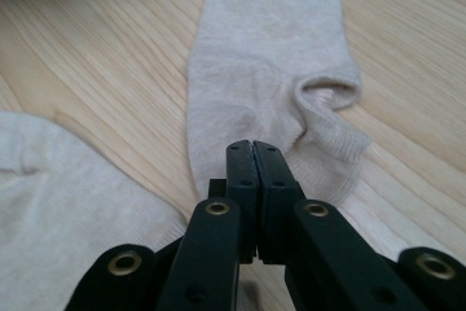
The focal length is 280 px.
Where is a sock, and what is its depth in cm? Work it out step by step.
Location: (275, 73)
Endpoints: (189, 102), (354, 102)
Apparent span = 354 - 189 = 165 px
Actual span: about 7.8 cm
Distance from the camera = focal length * actual span / apparent span = 280 * 7.8 / 165 = 13.2 cm
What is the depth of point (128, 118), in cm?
13.1
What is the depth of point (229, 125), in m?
0.11
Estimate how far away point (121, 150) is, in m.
0.12
